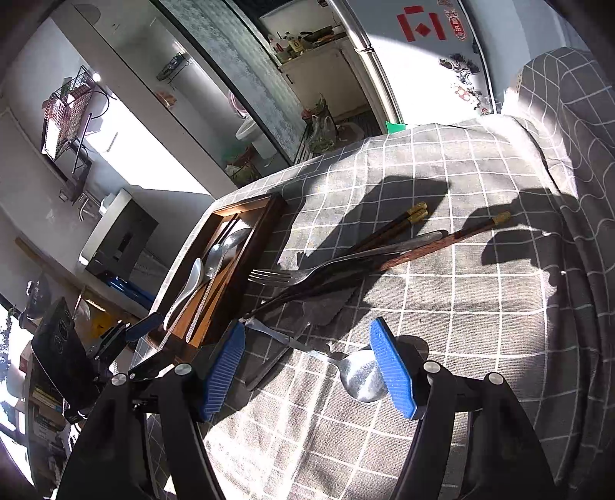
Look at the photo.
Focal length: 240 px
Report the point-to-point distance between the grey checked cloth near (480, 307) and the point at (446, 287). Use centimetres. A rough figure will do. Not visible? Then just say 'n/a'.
About 3 centimeters

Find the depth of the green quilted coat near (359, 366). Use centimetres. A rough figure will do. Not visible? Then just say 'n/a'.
n/a

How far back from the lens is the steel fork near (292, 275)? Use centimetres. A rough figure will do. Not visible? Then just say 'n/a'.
About 26 centimeters

